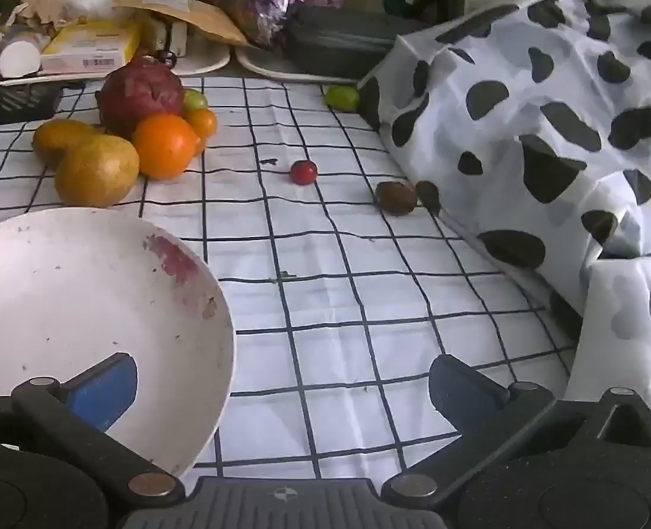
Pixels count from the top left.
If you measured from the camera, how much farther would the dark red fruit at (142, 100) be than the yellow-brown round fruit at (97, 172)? 5.2 cm
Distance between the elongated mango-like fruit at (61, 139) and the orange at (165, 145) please 9.3 cm
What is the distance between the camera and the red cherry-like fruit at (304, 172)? 35.9 cm
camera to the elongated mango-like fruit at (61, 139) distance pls 30.4 cm
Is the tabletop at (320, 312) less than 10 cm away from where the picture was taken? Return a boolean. false
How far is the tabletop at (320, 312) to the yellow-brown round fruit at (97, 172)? 17.9 cm
